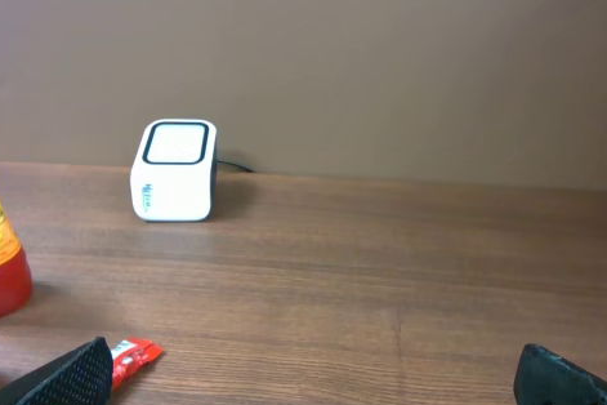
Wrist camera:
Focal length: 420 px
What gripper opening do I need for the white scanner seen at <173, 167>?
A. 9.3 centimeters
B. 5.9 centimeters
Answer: A.
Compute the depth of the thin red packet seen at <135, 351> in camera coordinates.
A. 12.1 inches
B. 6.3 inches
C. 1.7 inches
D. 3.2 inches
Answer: A.
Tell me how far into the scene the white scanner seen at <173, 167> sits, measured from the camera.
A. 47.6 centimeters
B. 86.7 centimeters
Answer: A.
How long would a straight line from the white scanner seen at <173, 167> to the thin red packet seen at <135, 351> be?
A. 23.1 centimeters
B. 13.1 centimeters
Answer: A.
